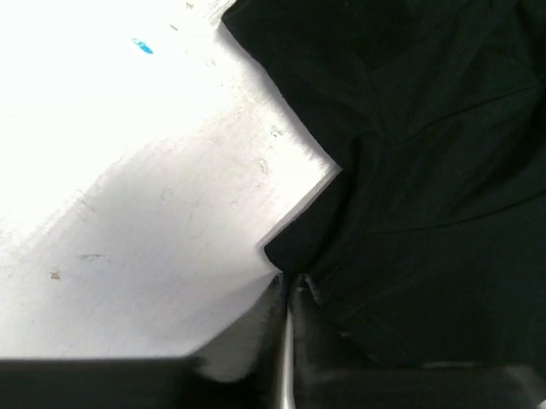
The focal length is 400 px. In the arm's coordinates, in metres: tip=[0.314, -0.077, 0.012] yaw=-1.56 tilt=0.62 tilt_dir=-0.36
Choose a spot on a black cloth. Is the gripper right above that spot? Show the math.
Black cloth: at (465, 91)
Spot straight below the gripper: (292, 278)
Offset right in the picture ≈ 0.063 m
Offset up in the picture ≈ 0.067 m
Picture right, in the arm's axes = (cos(yaw), sin(yaw)) = (cos(-1.56), sin(-1.56)) = (0.011, -1.000)
Picture up, in the arm's axes = (-sin(yaw), cos(yaw)) = (1.000, 0.011)
Move = offset right × picture right + offset up × picture up = 0.063 × (0.011, -1.000) + 0.067 × (1.000, 0.011) = (0.068, -0.062) m
Target = tip + move = (0.314, -0.077) + (0.068, -0.062) = (0.382, -0.139) m
Distance to move = √(0.068² + (-0.062)²) = 0.092 m
Lined up (within 0.02 m)? 0.092 ≥ 0.02, so no
